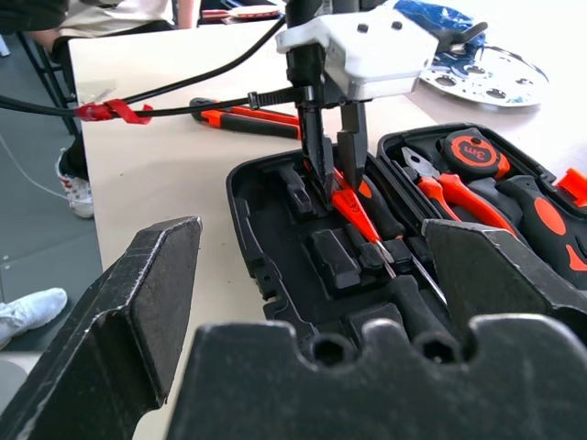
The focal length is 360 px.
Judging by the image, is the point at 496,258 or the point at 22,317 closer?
the point at 496,258

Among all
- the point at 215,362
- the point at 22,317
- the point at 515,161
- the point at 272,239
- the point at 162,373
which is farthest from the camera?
the point at 22,317

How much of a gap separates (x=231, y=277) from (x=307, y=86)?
0.145m

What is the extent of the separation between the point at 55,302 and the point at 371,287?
41.15 inches

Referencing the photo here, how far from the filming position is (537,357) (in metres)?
0.046

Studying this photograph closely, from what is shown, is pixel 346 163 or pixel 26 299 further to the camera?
pixel 26 299

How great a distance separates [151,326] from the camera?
64 mm

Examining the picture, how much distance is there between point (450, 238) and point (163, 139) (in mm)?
348

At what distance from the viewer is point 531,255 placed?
0.223ft

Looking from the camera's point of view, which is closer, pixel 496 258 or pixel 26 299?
pixel 496 258

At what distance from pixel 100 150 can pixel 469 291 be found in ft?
1.240

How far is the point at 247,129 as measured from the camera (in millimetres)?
387

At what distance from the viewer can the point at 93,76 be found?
0.450 meters

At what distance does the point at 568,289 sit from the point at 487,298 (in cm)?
1.5

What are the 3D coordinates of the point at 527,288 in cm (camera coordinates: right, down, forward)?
(4.0, 1.2, 6.2)

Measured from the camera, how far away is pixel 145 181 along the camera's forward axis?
336 mm

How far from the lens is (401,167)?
1.112 ft

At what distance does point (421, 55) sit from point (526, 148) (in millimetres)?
280

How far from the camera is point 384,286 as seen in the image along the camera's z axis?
0.827 ft

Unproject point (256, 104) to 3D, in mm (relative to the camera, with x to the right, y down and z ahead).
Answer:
(-26, -86, 275)

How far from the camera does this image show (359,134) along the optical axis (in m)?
0.271

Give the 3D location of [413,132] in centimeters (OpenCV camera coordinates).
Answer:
(12.0, -8.4, 35.8)

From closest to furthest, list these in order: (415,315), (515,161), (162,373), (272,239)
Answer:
1. (162,373)
2. (415,315)
3. (272,239)
4. (515,161)
